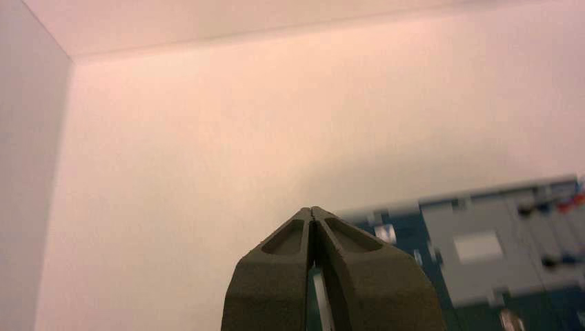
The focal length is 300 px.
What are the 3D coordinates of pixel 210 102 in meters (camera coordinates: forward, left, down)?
(0.500, 0.136, -0.108)

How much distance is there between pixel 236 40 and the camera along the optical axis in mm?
559

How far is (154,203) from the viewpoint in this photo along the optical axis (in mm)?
426

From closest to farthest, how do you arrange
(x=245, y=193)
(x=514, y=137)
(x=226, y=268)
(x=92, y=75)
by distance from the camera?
1. (x=226, y=268)
2. (x=245, y=193)
3. (x=514, y=137)
4. (x=92, y=75)

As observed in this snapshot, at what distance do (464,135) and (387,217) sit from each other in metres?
0.252

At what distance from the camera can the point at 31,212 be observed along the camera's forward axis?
392 mm

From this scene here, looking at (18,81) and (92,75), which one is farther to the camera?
(92,75)

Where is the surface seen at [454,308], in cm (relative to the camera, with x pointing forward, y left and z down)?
(28.9, -15.9, 13.9)

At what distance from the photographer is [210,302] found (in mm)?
372

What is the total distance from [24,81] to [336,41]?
49.8 centimetres

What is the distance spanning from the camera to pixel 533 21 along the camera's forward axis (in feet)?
1.914

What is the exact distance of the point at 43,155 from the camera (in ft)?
1.419

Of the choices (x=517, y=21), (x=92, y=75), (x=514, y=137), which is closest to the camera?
(x=514, y=137)

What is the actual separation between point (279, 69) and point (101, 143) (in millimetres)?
313

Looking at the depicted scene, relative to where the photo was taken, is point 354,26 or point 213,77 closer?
point 213,77

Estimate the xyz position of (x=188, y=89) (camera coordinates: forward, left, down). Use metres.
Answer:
(0.510, 0.176, -0.132)

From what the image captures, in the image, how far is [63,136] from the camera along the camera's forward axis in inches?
18.55

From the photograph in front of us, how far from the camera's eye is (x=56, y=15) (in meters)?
0.472

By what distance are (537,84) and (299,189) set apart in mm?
464

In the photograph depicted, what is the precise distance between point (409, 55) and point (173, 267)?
524 mm

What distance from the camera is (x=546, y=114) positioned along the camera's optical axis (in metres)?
0.494

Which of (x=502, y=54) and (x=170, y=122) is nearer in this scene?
(x=170, y=122)

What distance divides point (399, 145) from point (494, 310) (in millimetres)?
252
